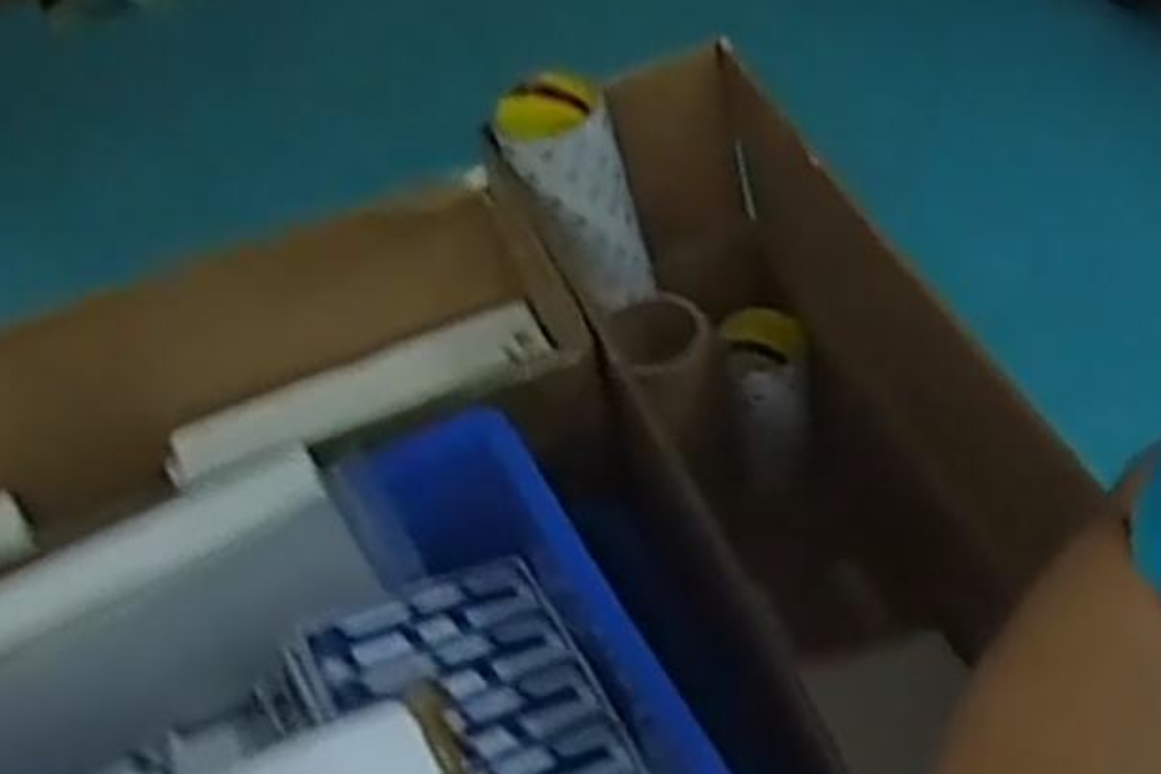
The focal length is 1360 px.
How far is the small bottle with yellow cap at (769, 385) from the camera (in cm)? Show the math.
Edges: (753, 306), (787, 479)
Real size ~ 16.8 cm
Size in the image = sqrt((787 - 753)**2 + (479 - 306)**2) = 176 px
Depth = focal length * real size / size in the image = 1360 * 16.8 / 176 = 129.8 cm
